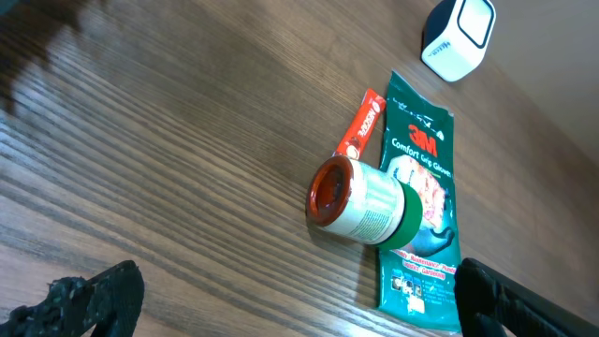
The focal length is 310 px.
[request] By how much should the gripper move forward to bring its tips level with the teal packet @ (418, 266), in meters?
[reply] 0.172 meters
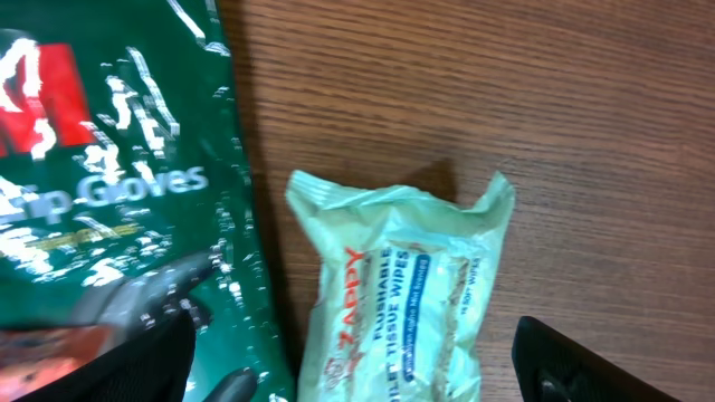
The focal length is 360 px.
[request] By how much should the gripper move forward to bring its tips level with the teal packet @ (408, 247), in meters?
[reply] 0.029 meters
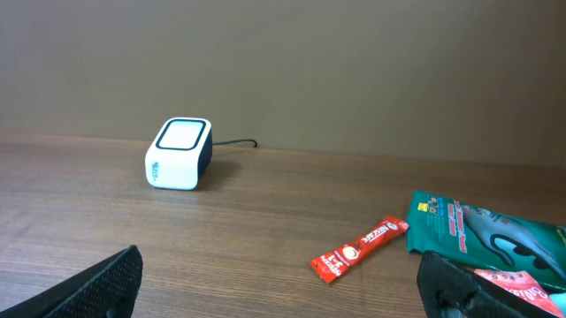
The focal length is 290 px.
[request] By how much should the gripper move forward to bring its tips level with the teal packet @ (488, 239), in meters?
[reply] 0.215 meters
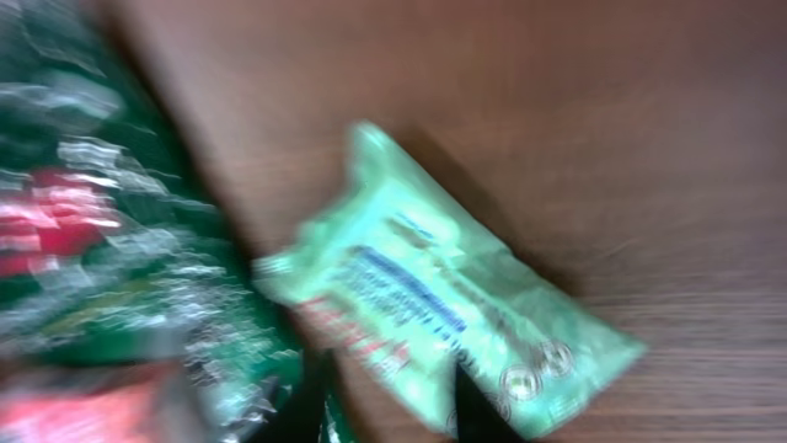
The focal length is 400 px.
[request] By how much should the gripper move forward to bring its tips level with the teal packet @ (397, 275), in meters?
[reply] 0.042 meters
